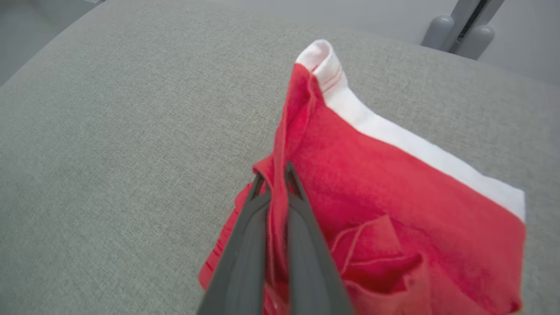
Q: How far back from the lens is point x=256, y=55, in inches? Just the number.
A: 9.0
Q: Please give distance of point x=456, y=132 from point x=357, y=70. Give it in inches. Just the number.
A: 3.9
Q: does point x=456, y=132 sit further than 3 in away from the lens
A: Yes.
